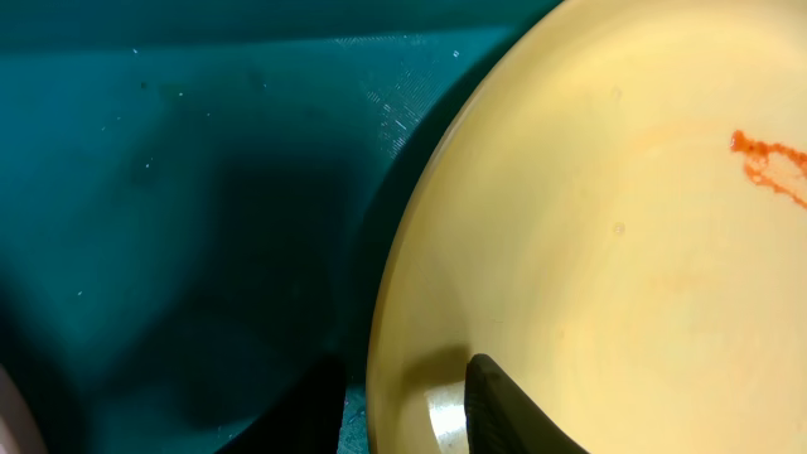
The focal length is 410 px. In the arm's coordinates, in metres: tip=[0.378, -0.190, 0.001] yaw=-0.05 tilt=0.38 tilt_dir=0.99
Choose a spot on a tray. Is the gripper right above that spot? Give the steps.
Tray: at (189, 164)
Spot straight below the gripper: (400, 373)
Offset right in the picture ≈ -0.044 m
Offset up in the picture ≈ 0.048 m
Picture right, in the arm's axes = (cos(yaw), sin(yaw)) = (cos(-0.05), sin(-0.05)) = (0.999, -0.050)
Picture up, in the arm's axes = (-sin(yaw), cos(yaw)) = (0.050, 0.999)
Move = offset right × picture right + offset up × picture up = -0.044 × (0.999, -0.050) + 0.048 × (0.050, 0.999) = (-0.042, 0.050) m
Target = tip + move = (0.378, -0.190) + (-0.042, 0.050) = (0.336, -0.140) m
Length of the move = √((-0.042)² + 0.050²) = 0.065 m
Lined up (within 0.02 m)? 0.065 ≥ 0.02, so no
